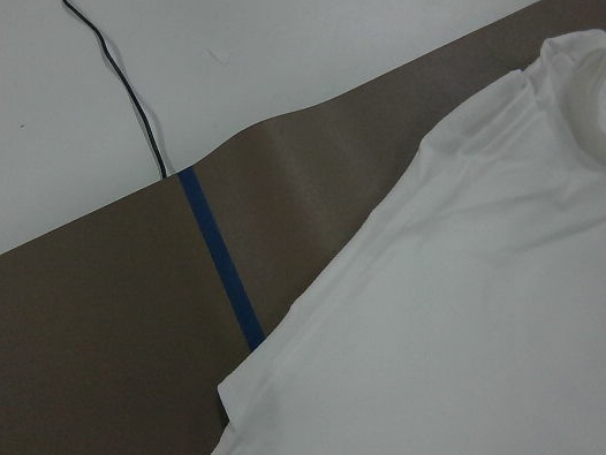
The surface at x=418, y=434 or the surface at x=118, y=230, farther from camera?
The surface at x=118, y=230 is more distant.
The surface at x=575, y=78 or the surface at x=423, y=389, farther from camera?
The surface at x=575, y=78 is more distant.
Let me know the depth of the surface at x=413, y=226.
Looks like 0.294 m.
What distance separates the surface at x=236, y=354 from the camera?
About 0.281 m from the camera.
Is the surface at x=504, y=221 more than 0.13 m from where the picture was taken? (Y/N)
Y
